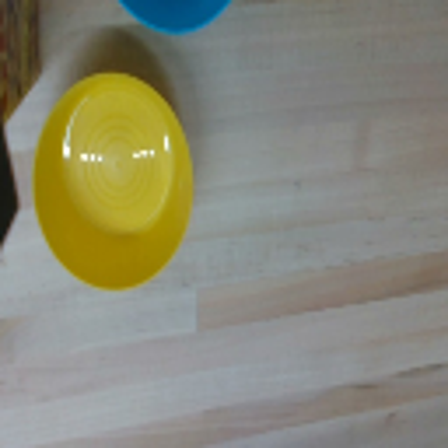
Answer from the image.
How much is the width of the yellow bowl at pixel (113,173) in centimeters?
about 11.3 centimetres
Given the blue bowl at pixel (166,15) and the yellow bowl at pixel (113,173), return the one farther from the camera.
the yellow bowl
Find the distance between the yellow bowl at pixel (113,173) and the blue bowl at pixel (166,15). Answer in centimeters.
about 10.3 centimetres
